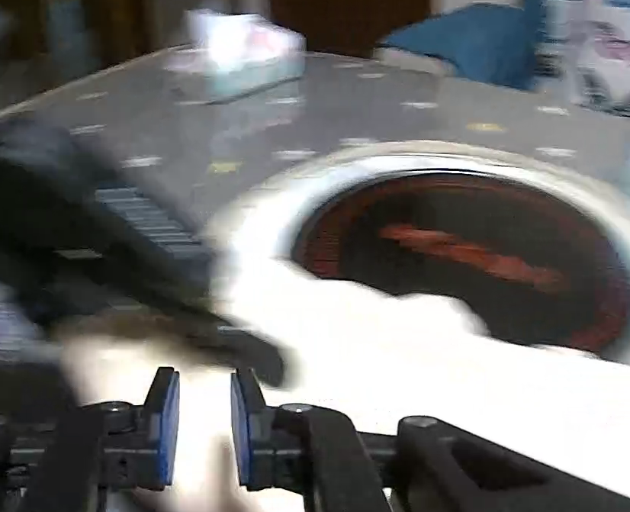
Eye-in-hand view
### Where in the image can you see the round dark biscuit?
I don't see any round dark biscuit in this image.

